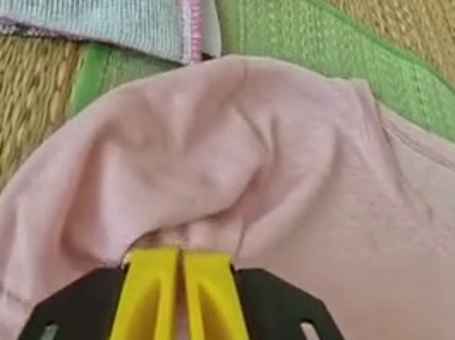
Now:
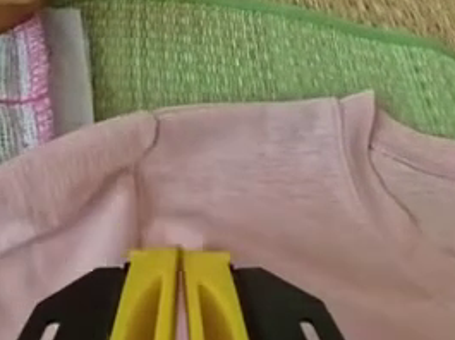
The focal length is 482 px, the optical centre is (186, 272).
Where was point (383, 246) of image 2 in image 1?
[385, 169]
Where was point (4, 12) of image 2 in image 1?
out of view
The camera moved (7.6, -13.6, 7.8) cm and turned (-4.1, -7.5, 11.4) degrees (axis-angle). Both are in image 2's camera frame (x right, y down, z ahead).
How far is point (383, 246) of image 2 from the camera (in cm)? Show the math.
In image 1: (385, 169)
Lens distortion: too large to triangulate
Depth ≈ 27.7 cm
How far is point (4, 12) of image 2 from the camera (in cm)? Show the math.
In image 1: out of view, so can't triangulate
Depth ≈ 22.8 cm
